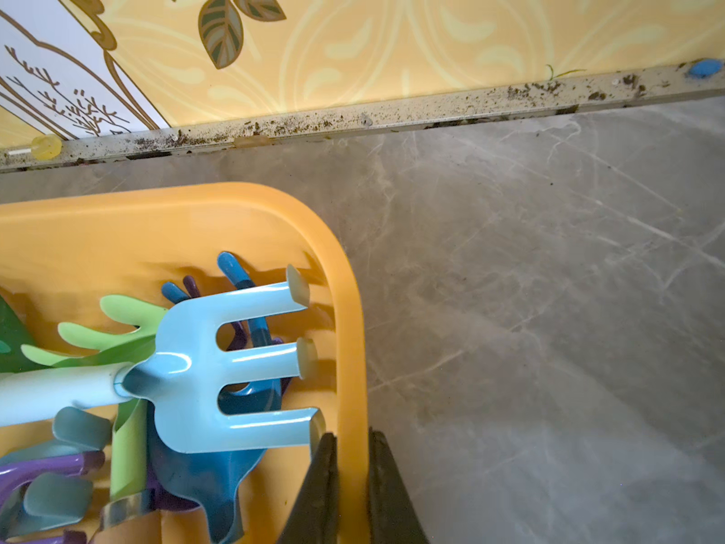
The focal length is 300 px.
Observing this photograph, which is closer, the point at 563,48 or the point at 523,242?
the point at 523,242

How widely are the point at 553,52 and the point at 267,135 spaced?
18.6 centimetres

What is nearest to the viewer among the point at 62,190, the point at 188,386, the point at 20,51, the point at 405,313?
the point at 188,386

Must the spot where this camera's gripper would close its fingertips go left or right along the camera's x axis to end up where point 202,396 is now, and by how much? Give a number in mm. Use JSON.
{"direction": "left", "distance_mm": 56}

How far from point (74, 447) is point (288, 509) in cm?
9.1

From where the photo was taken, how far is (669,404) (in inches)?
5.24

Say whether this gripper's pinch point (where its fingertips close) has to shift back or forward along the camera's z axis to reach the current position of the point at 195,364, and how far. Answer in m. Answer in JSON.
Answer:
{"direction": "forward", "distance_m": 0.022}

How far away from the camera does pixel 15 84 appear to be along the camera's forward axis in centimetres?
20.4

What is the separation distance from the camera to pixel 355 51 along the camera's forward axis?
192 mm

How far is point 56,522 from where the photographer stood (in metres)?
0.11

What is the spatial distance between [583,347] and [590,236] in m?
0.05

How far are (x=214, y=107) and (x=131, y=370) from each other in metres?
0.18

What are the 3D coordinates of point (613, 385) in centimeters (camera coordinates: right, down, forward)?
(10.7, 4.5, 13.7)

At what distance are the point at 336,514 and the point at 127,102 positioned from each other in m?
0.28

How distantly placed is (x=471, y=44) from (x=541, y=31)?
0.120 feet

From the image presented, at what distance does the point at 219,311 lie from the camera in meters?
0.12

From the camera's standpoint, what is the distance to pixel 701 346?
0.14 meters

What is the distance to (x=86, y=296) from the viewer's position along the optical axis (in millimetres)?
153

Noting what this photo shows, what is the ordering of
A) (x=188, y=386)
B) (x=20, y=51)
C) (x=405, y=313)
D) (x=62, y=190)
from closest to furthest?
(x=188, y=386), (x=405, y=313), (x=20, y=51), (x=62, y=190)

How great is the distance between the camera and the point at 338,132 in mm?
209

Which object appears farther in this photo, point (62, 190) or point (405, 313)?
point (62, 190)

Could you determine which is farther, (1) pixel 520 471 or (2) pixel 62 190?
(2) pixel 62 190

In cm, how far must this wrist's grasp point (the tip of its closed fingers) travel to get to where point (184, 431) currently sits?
6.5

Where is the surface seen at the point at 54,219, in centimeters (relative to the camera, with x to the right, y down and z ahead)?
(-12.5, -2.0, 11.6)

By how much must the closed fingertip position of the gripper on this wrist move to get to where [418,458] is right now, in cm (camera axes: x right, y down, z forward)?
(3.0, 2.7, 4.4)

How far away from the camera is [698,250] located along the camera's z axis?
0.488 feet

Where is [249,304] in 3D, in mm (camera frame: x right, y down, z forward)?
(-45, 12, 119)
